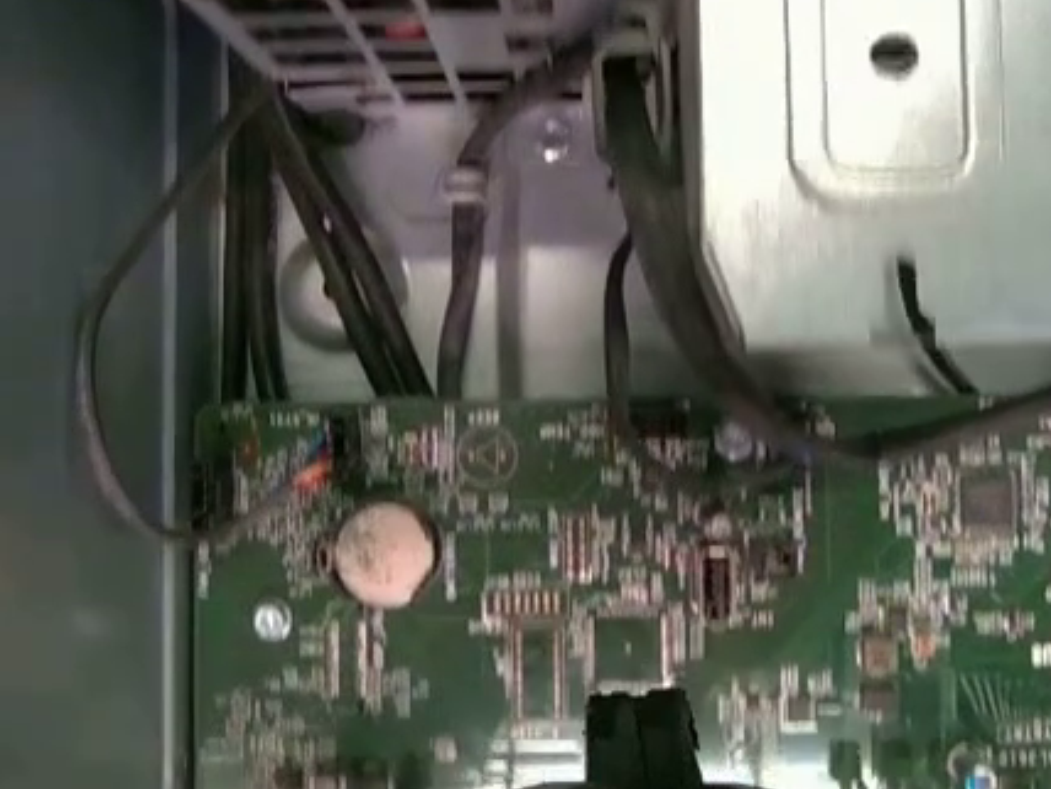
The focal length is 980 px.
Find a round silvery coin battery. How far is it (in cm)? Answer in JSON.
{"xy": [386, 549], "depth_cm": 19.4}
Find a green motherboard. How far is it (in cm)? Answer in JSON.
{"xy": [976, 564], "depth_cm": 20.1}
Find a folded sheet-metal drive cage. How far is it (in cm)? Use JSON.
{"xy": [890, 94], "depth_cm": 12.1}
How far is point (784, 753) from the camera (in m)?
0.20
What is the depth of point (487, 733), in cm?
19.9
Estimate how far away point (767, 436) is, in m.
0.15
